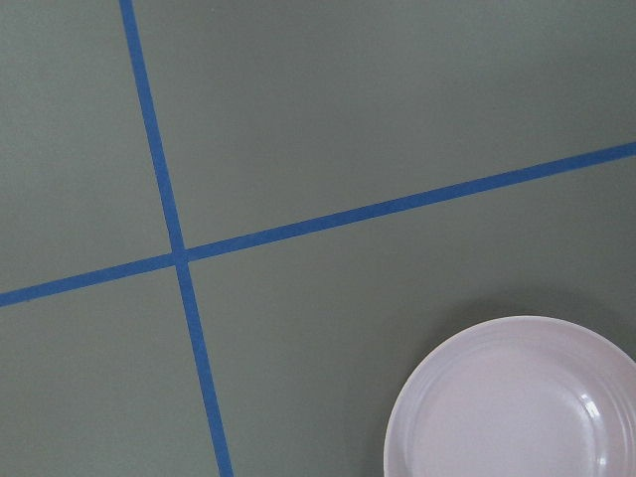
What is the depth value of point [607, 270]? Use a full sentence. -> Point [607, 270] sits 35.0 cm from the camera.
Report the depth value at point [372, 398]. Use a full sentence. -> The camera is separated from point [372, 398] by 35.2 cm.
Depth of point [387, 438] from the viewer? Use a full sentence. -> The depth of point [387, 438] is 32.4 cm.
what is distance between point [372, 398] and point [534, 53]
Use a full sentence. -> As the crow flies, point [372, 398] to point [534, 53] is 29.8 cm.
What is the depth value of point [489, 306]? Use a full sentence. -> The z-distance from the camera to point [489, 306] is 35.2 cm.
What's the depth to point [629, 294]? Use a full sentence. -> The depth of point [629, 294] is 34.9 cm.
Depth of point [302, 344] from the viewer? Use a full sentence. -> Relative to the camera, point [302, 344] sits at a depth of 35.6 cm.
